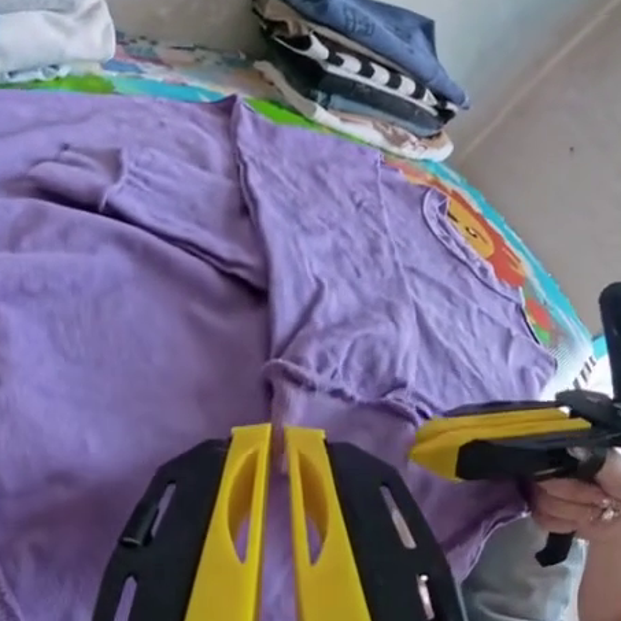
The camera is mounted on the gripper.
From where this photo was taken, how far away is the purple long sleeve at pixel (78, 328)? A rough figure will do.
21 centimeters.
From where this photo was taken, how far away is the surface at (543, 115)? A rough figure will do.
178 centimeters.
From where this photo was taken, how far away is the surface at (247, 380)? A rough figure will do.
25 centimeters.
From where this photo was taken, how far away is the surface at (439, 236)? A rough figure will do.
64 centimeters.
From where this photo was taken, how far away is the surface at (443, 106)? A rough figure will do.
87 centimeters.
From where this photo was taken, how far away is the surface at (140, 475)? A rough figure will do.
18 centimeters.
